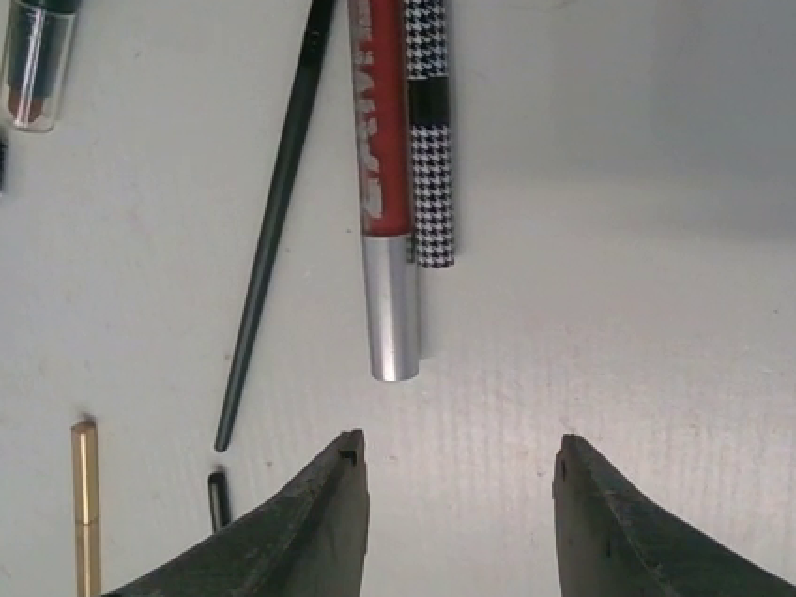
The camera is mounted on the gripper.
[request] Check the distance from my fingertips to the red tube located at <380, 149>. Roughly is fine.
[reply] 8 cm
[request] fingers to the houndstooth pencil located at <427, 92> how far
Roughly is fine.
[reply] 9 cm
